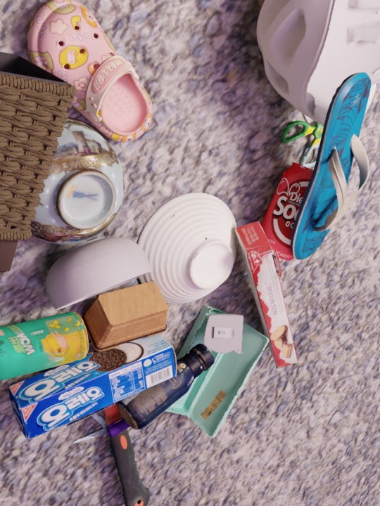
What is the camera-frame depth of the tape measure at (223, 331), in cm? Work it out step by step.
Edge pixels: (204, 333), (242, 333)
Real size parallel to the image plane ≈ 5.9 cm
Size in pixels = 242 - 204 = 38 px
Focal length ≈ 650 px
Distance = focal length · real size / size in pixels = 650 · 5.9 / 38 = 100.9 cm
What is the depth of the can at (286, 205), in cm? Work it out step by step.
Edge pixels: (299, 164), (279, 258)
Real size parallel to the image plane ≈ 15.0 cm
Size in pixels = √((299 - 279)² + (258 - 164)²) = 96 px
Distance = focal length · real size / size in pixels = 650 · 15.0 / 96 = 101.6 cm
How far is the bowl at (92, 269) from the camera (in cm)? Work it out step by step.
Edge pixels: (46, 290), (144, 251)
Real size parallel to the image plane ≈ 13.6 cm
Size in pixels = √((144 - 46)² + (290 - 251)²) = 105 px
Distance = focal length · real size / size in pixels = 650 · 13.6 / 105 = 84.2 cm
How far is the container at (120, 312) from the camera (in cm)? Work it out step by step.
Edge pixels: (86, 326), (166, 302)
Real size parallel to the image plane ≈ 11.7 cm
Size in pixels = √((166 - 86)² + (326 - 302)²) = 84 px
Distance = focal length · real size / size in pixels = 650 · 11.7 / 84 = 90.5 cm
